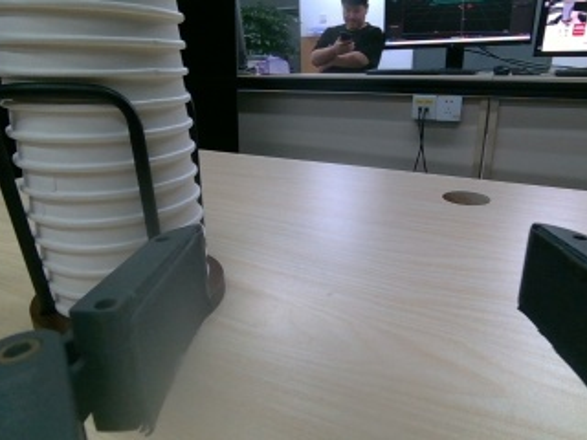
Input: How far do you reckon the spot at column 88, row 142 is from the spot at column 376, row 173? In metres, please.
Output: ~0.393 m
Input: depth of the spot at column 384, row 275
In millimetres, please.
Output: The spot at column 384, row 275 sits about 267 mm away.
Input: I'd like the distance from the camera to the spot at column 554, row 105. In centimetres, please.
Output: Approximately 117.0 cm.
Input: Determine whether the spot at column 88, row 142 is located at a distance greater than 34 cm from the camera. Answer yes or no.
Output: no
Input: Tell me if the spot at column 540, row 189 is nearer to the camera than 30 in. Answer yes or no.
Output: yes
